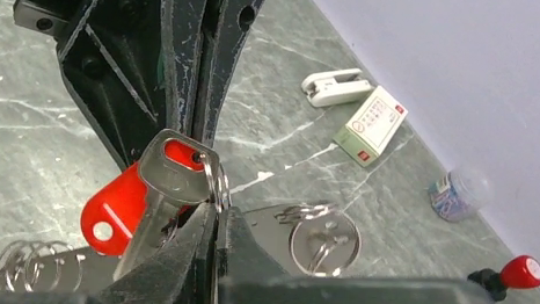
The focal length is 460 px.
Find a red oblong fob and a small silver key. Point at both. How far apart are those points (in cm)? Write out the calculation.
Red oblong fob: at (523, 273), depth ~ 49.0 cm
Small silver key: at (175, 186), depth ~ 14.9 cm
Difference across the image ~ 35.0 cm
Depth difference = 49.0 - 14.9 = 34.1 cm
Distance = sqrt(difference across the image**2 + depth difference**2) = sqrt(35.0**2 + 34.1**2) = 48.9 cm
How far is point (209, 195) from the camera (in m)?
0.151
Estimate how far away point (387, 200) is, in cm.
56.5
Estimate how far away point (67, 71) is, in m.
0.179
